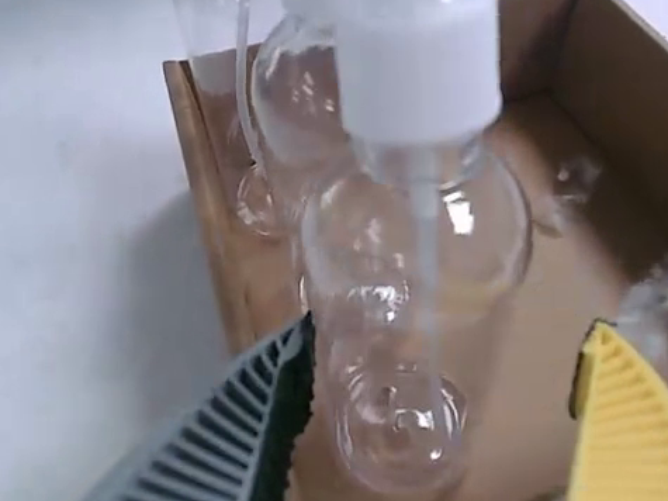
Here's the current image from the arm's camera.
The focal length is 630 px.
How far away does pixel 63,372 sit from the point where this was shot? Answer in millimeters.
204 mm
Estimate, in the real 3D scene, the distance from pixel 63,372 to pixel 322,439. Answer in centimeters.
8.5 cm
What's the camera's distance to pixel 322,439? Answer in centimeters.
18.3 cm
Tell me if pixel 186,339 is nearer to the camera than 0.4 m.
Yes
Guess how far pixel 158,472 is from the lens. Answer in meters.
0.091 m
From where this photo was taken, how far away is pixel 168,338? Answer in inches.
8.3 in
